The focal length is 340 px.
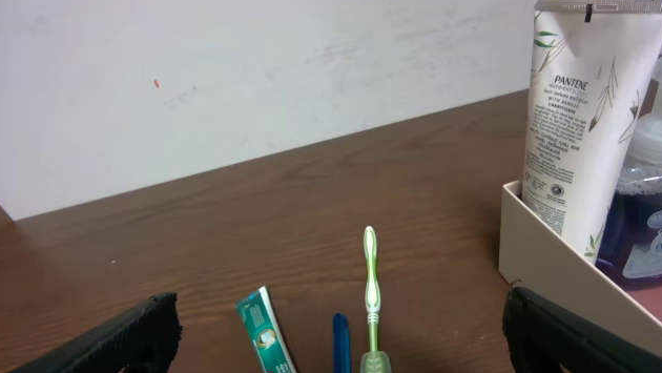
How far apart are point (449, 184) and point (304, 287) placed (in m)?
0.223

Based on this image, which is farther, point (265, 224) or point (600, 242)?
point (265, 224)

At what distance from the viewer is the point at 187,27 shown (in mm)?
512

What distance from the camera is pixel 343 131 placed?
0.626 m

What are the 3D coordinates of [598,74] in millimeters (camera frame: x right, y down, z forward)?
(132, -56, 166)

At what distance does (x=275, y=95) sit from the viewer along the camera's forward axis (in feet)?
1.894

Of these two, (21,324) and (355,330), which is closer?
(355,330)

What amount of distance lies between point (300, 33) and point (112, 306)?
17.66 inches

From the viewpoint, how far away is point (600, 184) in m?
0.187

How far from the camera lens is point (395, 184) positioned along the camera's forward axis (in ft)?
1.499

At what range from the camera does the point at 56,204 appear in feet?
2.073

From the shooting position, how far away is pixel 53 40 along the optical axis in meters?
0.501

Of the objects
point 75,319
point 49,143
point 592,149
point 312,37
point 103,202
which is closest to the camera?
point 592,149

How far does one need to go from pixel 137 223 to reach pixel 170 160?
136 millimetres

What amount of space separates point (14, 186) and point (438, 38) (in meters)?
0.781

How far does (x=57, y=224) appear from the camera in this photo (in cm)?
58.7

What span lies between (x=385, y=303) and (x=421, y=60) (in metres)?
0.432

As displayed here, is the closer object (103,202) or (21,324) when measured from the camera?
(21,324)

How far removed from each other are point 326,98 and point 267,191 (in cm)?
19.7

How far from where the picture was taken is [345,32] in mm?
540

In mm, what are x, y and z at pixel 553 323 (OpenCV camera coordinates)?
(45, 28, 69)

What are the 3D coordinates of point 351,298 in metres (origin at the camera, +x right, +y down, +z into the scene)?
(0.019, 0.103, 0.313)

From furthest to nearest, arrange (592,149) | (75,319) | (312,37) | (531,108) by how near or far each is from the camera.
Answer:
(312,37), (75,319), (531,108), (592,149)
